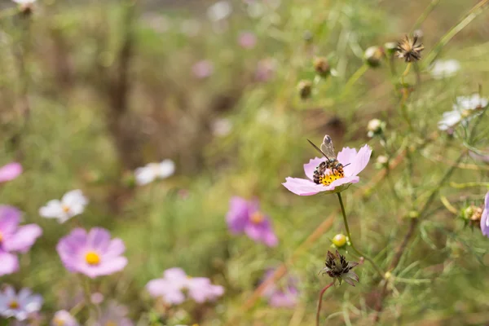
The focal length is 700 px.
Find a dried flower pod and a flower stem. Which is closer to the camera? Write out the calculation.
Dried flower pod: pixel (340, 268), depth ≈ 43.9 cm
Flower stem: pixel (351, 240), depth ≈ 49.5 cm
Compare the depths: 43.9 < 49.5
Closer: dried flower pod
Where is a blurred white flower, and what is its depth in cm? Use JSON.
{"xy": [65, 206], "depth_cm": 70.1}
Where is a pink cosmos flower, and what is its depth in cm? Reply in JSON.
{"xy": [339, 181], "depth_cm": 43.0}
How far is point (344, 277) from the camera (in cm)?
43.8
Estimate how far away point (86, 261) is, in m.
0.641
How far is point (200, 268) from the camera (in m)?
0.874
